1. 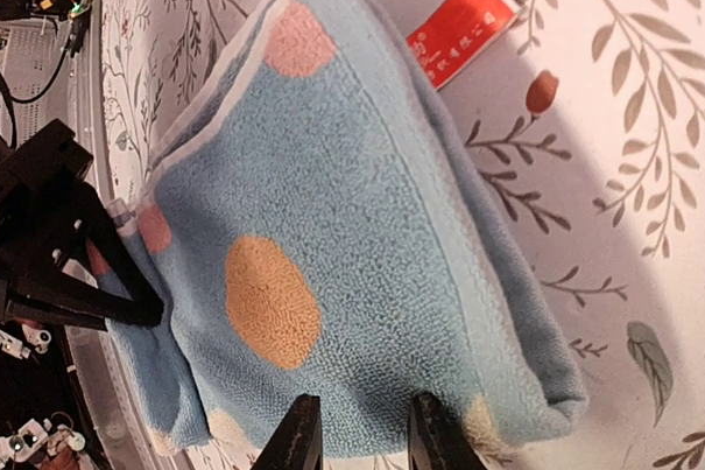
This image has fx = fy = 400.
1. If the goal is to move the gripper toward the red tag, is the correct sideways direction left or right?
right
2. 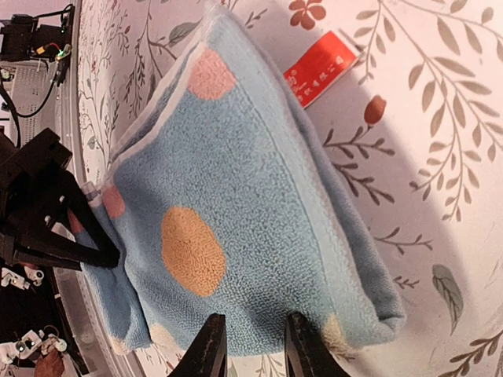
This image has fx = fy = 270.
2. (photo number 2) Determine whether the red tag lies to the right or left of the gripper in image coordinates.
right
